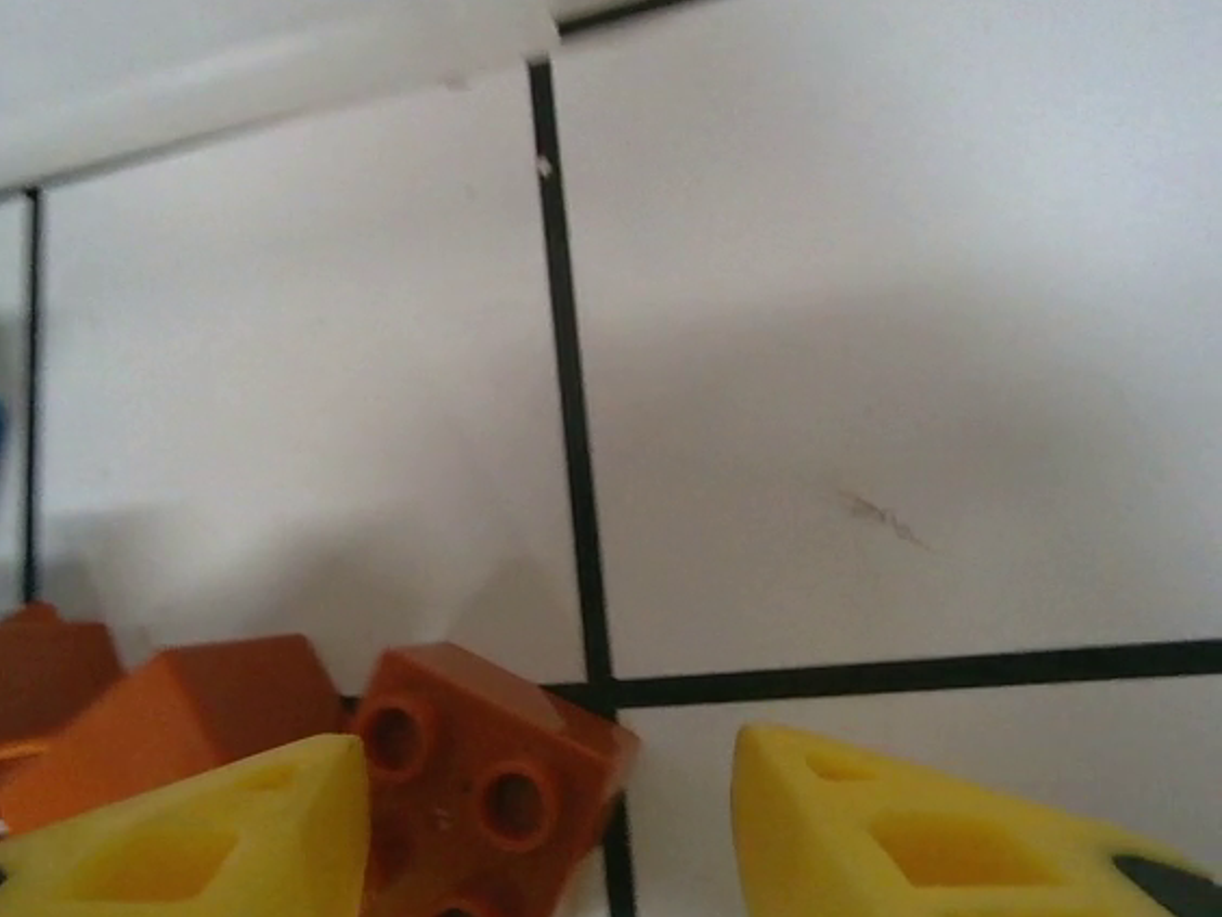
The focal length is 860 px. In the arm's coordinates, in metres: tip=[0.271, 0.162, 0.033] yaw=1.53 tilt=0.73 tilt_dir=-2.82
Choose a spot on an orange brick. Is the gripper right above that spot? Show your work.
Orange brick: at (486, 801)
Spot straight below the gripper: (554, 774)
Gap right in the image ≈ -0.007 m
Gap up in the image ≈ -0.002 m
Image right, in the arm's axes = (cos(yaw), sin(yaw)) = (cos(1.53), sin(1.53)) = (0.041, 0.999)
Image up, in the arm's axes = (-sin(yaw), cos(yaw)) = (-0.999, 0.041)
Move = gap right × image right + gap up × image up = -0.007 × (0.041, 0.999) + (-0.002) × (-0.999, 0.041) = (0.002, -0.007) m
Goal = tip + move = (0.271, 0.162) + (0.002, -0.007) = (0.273, 0.155) m
Distance to move = √(0.002² + (-0.007)²) = 0.007 m
Lined up (within 0.02 m)? 0.007 < 0.02, so yes
